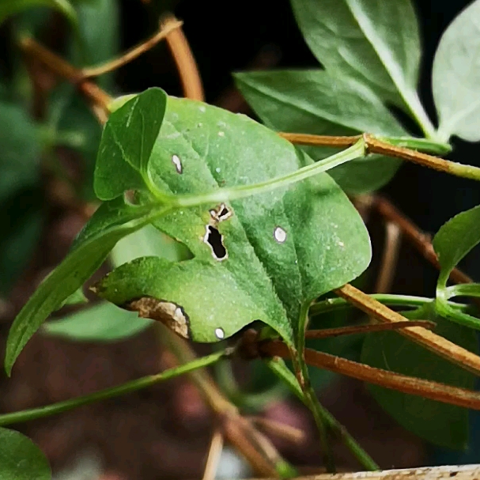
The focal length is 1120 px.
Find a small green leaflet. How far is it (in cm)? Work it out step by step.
Pixel: (103, 217)
Endpoints: (9, 371), (163, 94)
Apparent size = √((163 - 9)² + (371 - 94)²) = 317 px
Physical size ≈ 5.1 cm
Depth = focal length · physical size / apparent size = 1120 · 5.1 / 317 = 18.0 cm
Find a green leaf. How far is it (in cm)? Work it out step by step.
Pixel: (249, 228)
Endpoints: (172, 97), (290, 341)
Apparent size = √((290 - 172)² + (341 - 97)²) = 271 px
Physical size ≈ 4.6 cm
Depth = focal length · physical size / apparent size = 1120 · 4.6 / 271 = 19.0 cm
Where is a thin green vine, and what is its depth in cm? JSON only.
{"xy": [69, 402], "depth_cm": 21.4}
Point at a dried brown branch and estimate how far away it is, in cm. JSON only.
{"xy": [466, 394], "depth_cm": 19.2}
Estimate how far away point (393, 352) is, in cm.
21.4
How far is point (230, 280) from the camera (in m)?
0.188
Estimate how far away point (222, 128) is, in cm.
19.2
